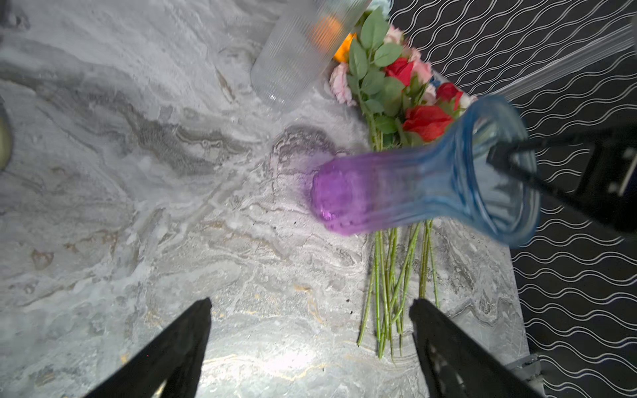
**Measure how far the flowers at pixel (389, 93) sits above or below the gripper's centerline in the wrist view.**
5.0 centimeters up.

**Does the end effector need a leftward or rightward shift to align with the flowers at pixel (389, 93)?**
Right.

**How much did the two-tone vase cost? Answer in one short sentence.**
I can't tell its price from the photo.

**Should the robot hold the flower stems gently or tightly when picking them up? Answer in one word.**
Gently

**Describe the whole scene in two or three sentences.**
A see-through vase that fades from blue to purple is tilted on its side above a grey marbled surface, with a black gripper reaching into its mouth. Behind it lies a bunch of flowers with red and pink blooms, green leaves and long stems, near a clear container. A black surface with wavy white lines is at the right, and two dark gripper fingers show at the bottom edge.

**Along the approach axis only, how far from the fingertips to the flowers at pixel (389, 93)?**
34.6 centimeters.

